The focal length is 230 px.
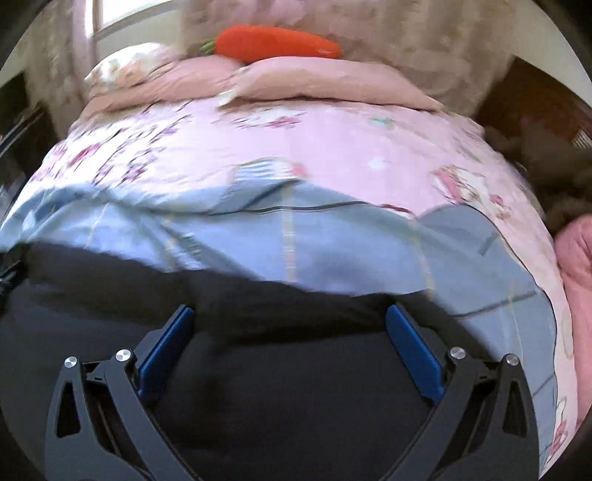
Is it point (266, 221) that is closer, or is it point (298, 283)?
point (298, 283)

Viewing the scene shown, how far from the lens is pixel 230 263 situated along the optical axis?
217 mm

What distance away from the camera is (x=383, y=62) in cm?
72.1

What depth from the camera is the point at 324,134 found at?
41.1 cm

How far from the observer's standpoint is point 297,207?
10.96 inches

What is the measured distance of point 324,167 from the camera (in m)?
0.336

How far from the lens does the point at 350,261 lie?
0.762ft

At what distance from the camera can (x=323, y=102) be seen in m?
0.537

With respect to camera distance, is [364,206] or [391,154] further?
[391,154]

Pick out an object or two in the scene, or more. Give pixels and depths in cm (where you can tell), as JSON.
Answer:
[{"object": "pink quilt", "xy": [577, 259]}, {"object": "pink printed cover", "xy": [296, 148], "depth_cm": 36.9}]

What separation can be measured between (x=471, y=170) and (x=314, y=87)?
0.458m

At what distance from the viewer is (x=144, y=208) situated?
25.2 centimetres

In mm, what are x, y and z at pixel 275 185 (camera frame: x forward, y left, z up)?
(288, 23, 72)

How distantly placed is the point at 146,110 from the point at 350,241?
722 mm

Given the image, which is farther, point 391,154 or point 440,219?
point 391,154

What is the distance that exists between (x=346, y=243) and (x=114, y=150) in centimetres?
51.1

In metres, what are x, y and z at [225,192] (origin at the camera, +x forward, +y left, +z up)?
(0.274, 0.085, 0.062)

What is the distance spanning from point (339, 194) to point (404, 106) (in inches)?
23.04
